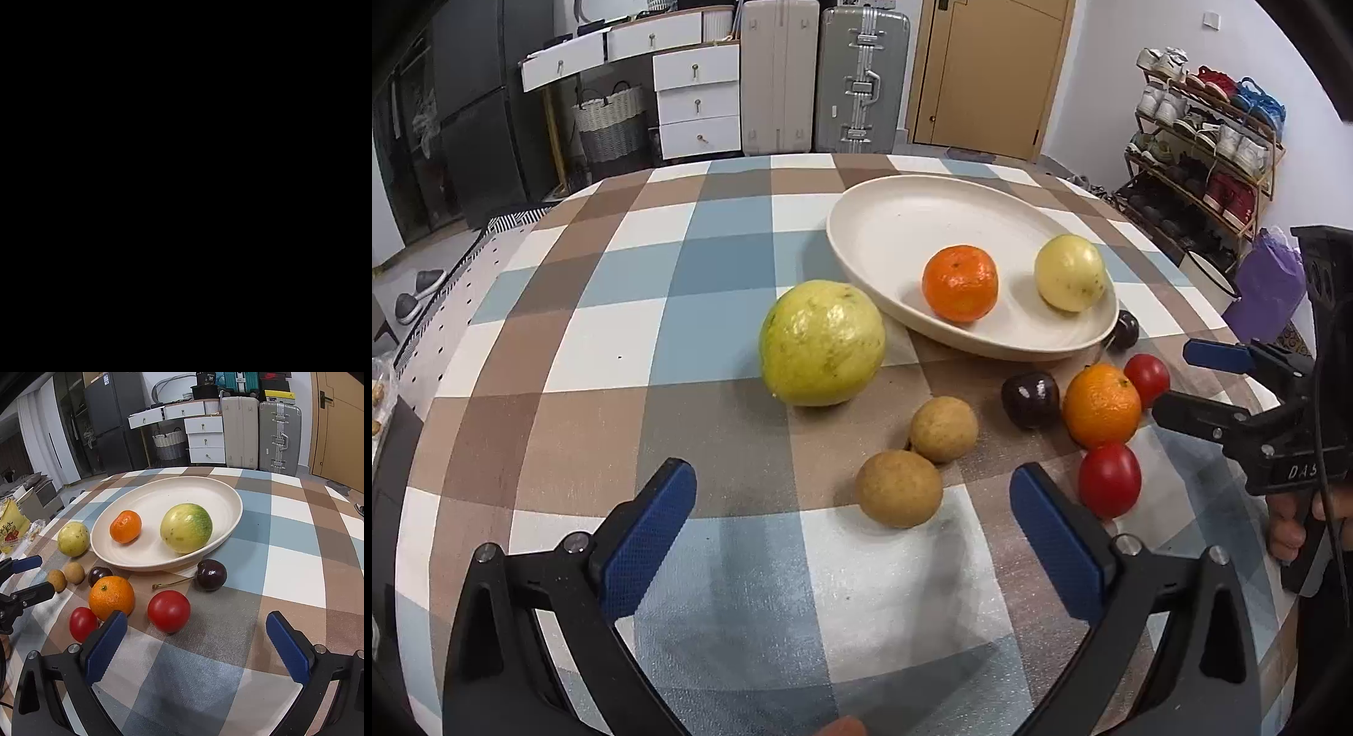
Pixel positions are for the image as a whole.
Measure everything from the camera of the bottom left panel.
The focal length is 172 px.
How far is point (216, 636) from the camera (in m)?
0.124
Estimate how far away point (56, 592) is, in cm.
17.0
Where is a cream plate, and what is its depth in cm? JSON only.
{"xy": [160, 495], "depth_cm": 27.1}
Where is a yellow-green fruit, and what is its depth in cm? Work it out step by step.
Pixel: (186, 527)
Edges: (168, 546), (205, 509)
Span in pixels = sqrt((205 - 168)^2 + (546 - 509)^2) = 52 px
Real span ≈ 4.8 cm
Depth = focal length * real span / span in pixels = 172 * 4.8 / 52 = 15.9 cm
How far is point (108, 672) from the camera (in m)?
0.109
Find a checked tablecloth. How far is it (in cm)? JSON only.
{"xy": [295, 528], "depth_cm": 19.3}
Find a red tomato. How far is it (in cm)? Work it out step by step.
Pixel: (169, 611)
Edges: (154, 595), (184, 626)
Span in pixels = sqrt((184 - 154)^2 + (626 - 595)^2) = 43 px
Real span ≈ 3.1 cm
Depth = focal length * real span / span in pixels = 172 * 3.1 / 43 = 12.4 cm
